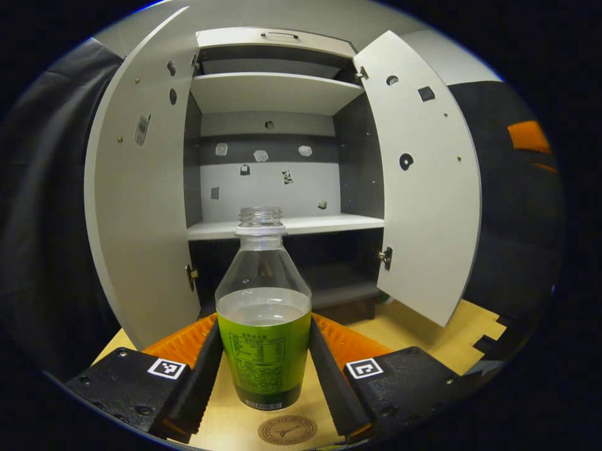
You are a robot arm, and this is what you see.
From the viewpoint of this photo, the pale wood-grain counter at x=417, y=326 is 0.454 meters away.
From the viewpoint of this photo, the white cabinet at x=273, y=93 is 0.479 meters away.
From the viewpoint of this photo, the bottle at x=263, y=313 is 0.101 meters away.
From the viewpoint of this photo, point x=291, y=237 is 0.635 meters away.
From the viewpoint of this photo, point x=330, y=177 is 0.708 meters away.
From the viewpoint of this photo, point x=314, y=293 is 0.474 meters away.
